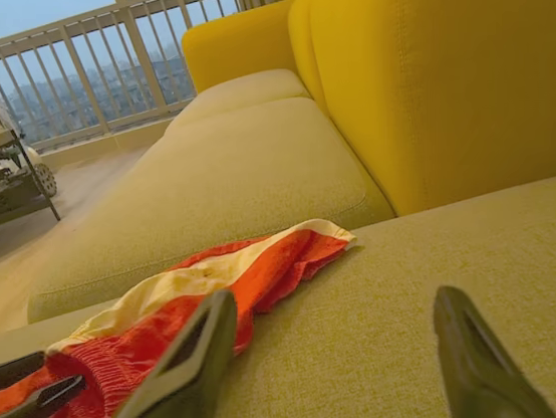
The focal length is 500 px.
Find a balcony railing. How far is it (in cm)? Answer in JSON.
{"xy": [87, 71], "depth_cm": 313.9}
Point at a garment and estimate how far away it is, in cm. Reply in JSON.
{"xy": [109, 353], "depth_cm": 30.3}
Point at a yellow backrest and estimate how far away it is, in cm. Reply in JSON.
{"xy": [467, 18], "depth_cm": 52.1}
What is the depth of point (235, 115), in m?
1.419
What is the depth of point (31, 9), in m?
2.954
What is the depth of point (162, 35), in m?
3.101
